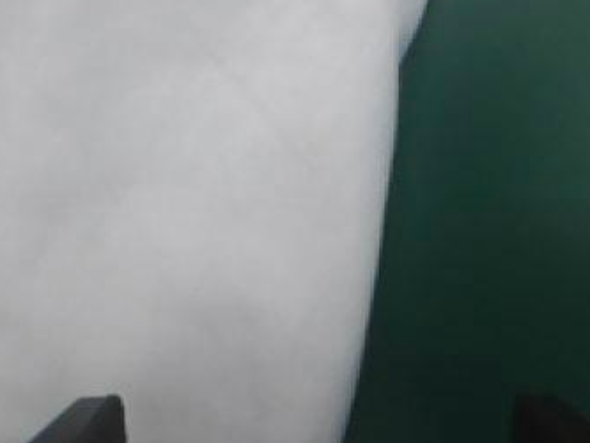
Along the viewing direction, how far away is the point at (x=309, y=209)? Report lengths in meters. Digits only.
0.150

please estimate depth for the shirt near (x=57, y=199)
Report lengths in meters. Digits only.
0.159

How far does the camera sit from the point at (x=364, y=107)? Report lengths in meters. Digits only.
0.149

